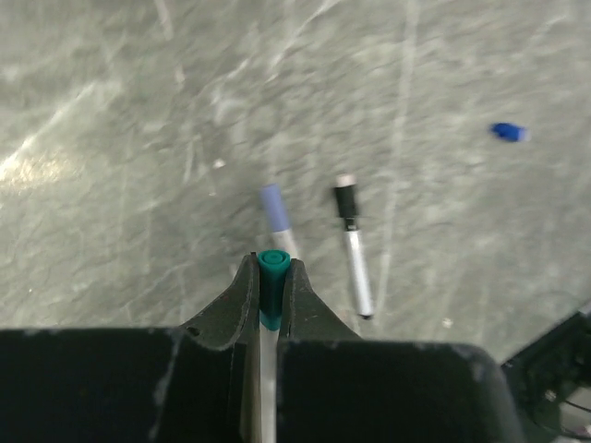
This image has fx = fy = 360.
**Question:** Compute the depth of the surface at (196, 82) in camera coordinates.
**Answer:** 21.7 centimetres

**Question:** How far from the surface at (326, 290) is the surface at (411, 264)?
**Answer:** 8.3 centimetres

**Question:** I need the actual distance from the surface at (510, 279) to the surface at (196, 82), not the on-screen one.
**Answer:** 34.0 centimetres

**Question:** closer to camera: the surface at (573, 309) or the surface at (479, 345)?
**Answer:** the surface at (479, 345)

**Question:** Please report the distance between the lens and the surface at (326, 290).
**Answer:** 26.6 centimetres

**Question:** I'd like the distance from the camera to the surface at (411, 264).
**Answer:** 30.0 centimetres

**Question:** Is it the surface at (265, 209) or the surface at (510, 279) that's closer to the camera?
**Answer:** the surface at (265, 209)

